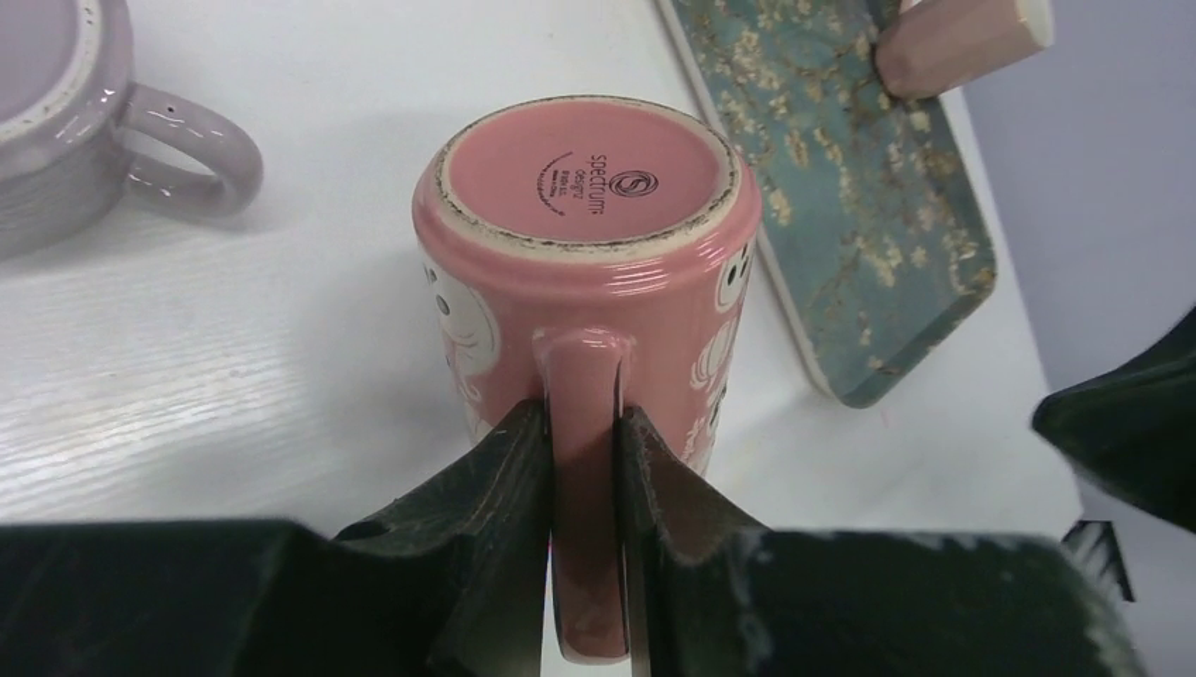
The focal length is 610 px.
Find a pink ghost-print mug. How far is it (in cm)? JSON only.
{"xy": [587, 205], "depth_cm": 13.7}
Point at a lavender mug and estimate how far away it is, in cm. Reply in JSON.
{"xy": [72, 98], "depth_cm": 15.9}
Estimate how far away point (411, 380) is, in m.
0.28
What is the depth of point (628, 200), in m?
0.14
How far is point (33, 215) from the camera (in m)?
0.18
